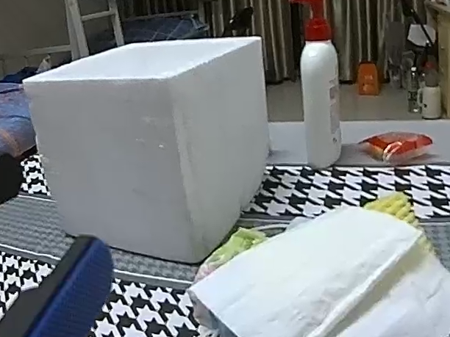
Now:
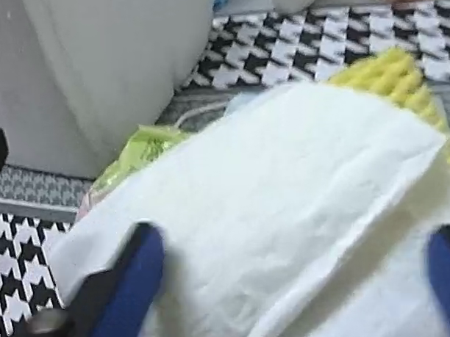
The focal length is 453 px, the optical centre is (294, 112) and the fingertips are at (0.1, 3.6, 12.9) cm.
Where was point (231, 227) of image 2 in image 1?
[315, 270]
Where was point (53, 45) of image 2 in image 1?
[188, 171]
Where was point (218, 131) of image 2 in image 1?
[293, 232]
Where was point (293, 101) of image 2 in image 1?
[339, 216]
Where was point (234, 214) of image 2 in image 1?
[316, 265]
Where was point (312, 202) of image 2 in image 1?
[358, 258]
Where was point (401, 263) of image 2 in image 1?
[397, 291]
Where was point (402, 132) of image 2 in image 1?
[401, 230]
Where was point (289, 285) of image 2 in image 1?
[345, 296]
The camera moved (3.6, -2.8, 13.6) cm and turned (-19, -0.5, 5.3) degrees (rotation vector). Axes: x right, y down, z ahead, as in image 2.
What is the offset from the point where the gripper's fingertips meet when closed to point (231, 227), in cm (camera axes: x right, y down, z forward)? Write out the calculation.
Match in image 1: (315, 270)
Lens distortion: too large to triangulate
Depth: about 12.0 cm
Right of the camera = (x - centre x) * depth / focal length = (231 - 294) * 12.0 / 453 = -1.7 cm
Down from the camera = (y - centre y) * depth / focal length = (227 - 112) * 12.0 / 453 = 3.0 cm
Offset = (right, down, depth) - fingertips = (-1.7, 3.0, 12.0) - (0.1, 3.6, 12.9) = (-1.8, -0.6, -0.9) cm
Between the fingers? yes
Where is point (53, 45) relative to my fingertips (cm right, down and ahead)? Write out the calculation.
Match in image 1: (188, 171)
Lens distortion: too large to triangulate
Depth: about 18.9 cm
Right of the camera: about -11.3 cm
Down from the camera: about -3.2 cm
Offset = (right, down, depth) - fingertips = (-11.3, -3.2, 18.9) - (0.1, 3.6, 12.9) = (-11.4, -6.8, 6.0) cm
Between the fingers? no
